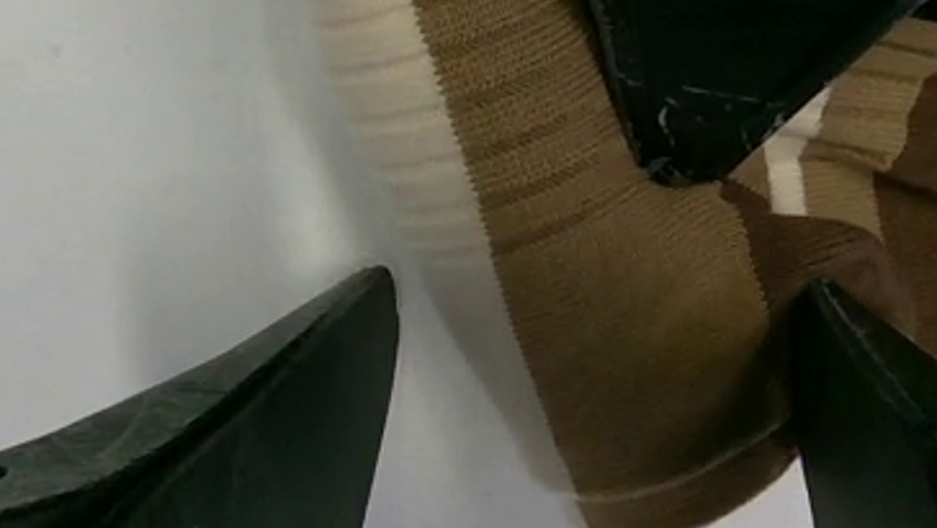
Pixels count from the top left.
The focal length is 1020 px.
Q: Camera distance of the brown sock at [616, 302] (inches)? No need to be exact.
A: 5 in
